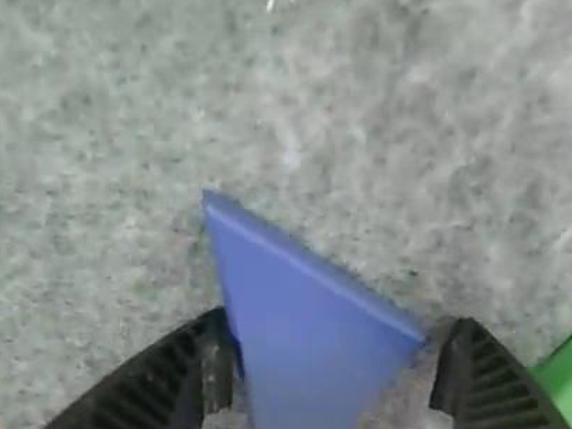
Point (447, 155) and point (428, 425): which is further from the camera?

point (428, 425)

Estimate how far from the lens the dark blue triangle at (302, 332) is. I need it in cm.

approximately 10.9 cm

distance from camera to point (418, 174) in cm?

approximately 10.8 cm

